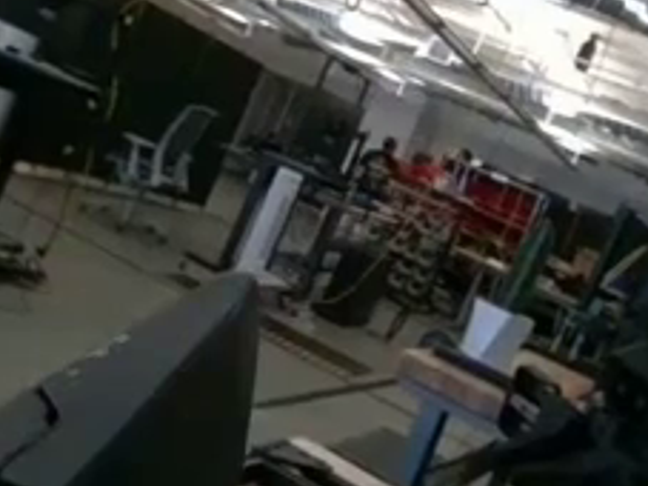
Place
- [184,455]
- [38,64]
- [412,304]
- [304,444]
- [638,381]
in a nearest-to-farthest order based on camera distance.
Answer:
1. [184,455]
2. [638,381]
3. [304,444]
4. [38,64]
5. [412,304]

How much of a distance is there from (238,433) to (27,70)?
13.269 ft

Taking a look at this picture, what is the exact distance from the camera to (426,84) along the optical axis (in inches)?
195.17

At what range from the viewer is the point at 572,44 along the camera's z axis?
4.839m

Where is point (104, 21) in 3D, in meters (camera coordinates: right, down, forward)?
(-0.964, -0.983, 4.128)

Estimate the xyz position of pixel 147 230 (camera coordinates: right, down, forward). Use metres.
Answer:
(-0.908, -0.076, 4.941)

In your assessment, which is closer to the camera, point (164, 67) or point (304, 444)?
point (304, 444)

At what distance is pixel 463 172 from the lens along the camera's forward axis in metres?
4.811

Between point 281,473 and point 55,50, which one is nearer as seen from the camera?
point 281,473

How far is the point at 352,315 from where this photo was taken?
483.6cm

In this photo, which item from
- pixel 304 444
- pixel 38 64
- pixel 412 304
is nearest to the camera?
pixel 304 444

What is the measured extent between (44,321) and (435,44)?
2.449 meters

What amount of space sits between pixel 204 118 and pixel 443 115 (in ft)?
4.291

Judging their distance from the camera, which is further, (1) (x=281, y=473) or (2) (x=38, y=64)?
(2) (x=38, y=64)

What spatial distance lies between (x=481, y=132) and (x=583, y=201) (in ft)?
2.165

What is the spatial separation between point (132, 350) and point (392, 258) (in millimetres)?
4750

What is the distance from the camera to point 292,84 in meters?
4.867

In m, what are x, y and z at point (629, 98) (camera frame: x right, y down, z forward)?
(1.653, -0.777, 4.823)

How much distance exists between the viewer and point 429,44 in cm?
491.2

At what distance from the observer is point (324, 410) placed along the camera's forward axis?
3549 mm

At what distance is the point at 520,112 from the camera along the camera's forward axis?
15.907 ft

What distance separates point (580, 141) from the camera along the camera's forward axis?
4840 millimetres

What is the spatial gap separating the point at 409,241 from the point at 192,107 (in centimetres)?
130.2
